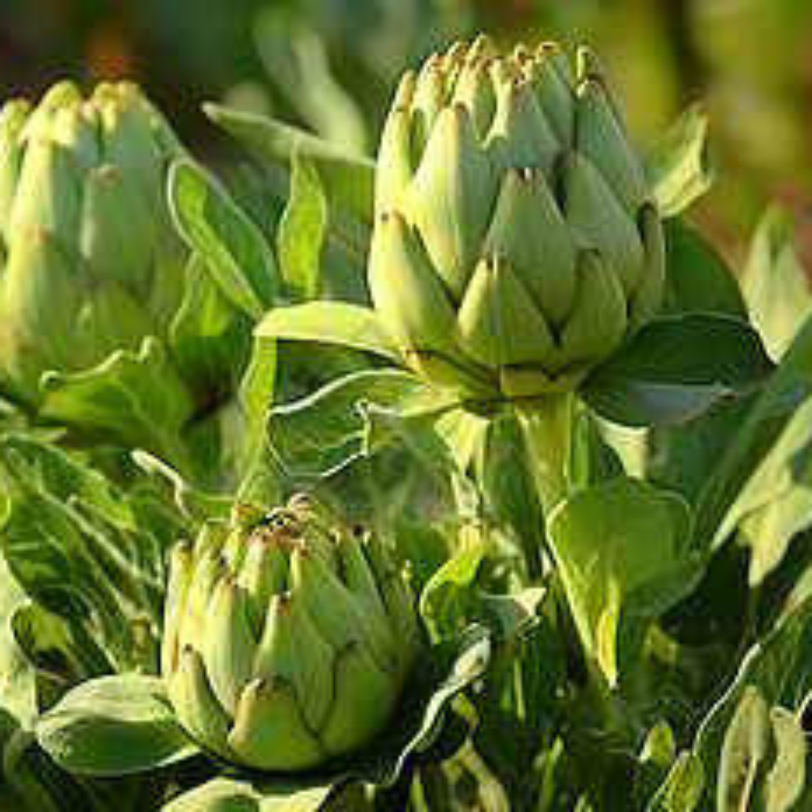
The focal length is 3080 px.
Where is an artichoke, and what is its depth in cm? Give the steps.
Location: (512, 222)
Edge pixels: (484, 36), (523, 397)
Size in the image = √((523 − 484)² + (397 − 36)²) = 363 px
True size ≈ 9.4 cm
Depth = focal length × true size ÷ size in the image = 3080 × 9.4 ÷ 363 = 79.8 cm
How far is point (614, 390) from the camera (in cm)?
82.6
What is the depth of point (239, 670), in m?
0.802
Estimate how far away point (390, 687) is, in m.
0.817
